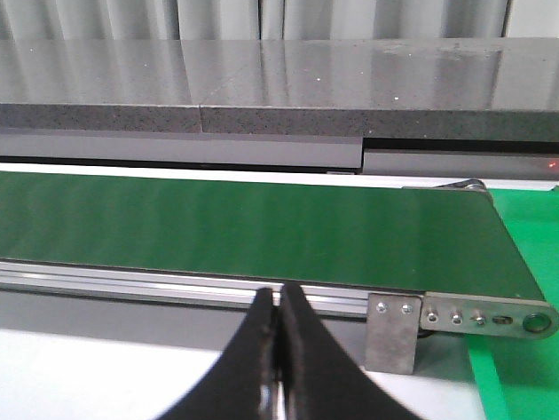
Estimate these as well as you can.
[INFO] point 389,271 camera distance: 31 cm.
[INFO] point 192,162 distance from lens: 64 cm.
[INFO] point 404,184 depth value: 59 cm.
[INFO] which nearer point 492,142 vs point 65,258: Point 65,258.
